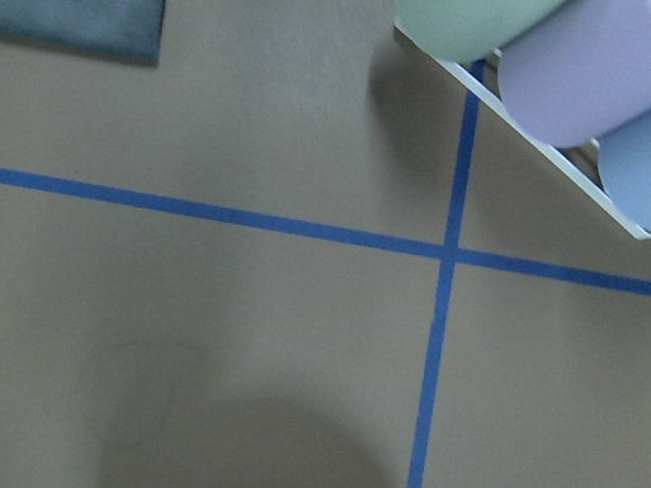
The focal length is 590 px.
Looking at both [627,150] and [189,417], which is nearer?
[627,150]

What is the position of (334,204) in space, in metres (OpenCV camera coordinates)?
(0.006, -0.027, 0.399)

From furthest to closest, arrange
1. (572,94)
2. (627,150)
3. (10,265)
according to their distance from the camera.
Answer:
(10,265) → (627,150) → (572,94)

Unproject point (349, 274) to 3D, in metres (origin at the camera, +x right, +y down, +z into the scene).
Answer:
(0.016, 0.021, 0.396)

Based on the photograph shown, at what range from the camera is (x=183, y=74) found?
1.301ft

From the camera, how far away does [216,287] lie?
1.272ft

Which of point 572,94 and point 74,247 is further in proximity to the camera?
point 74,247

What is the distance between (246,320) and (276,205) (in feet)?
0.260

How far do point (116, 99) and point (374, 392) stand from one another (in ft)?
0.861

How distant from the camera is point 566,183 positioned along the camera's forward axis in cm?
41.5

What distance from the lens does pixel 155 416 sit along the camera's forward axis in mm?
377

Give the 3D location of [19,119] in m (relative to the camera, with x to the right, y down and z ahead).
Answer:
(-0.204, -0.083, 0.385)

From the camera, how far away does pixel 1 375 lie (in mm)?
371

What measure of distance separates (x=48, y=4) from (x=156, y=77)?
83mm

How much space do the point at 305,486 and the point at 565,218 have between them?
25.3 cm

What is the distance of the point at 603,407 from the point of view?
1.328 ft

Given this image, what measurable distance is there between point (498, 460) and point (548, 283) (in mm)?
125

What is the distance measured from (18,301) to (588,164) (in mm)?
392

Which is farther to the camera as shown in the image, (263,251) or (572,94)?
(263,251)

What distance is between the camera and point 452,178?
16.05 inches

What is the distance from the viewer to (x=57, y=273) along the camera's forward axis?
0.379 m

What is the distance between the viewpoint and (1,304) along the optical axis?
37.5 cm

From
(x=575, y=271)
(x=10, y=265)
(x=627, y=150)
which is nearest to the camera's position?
(x=627, y=150)
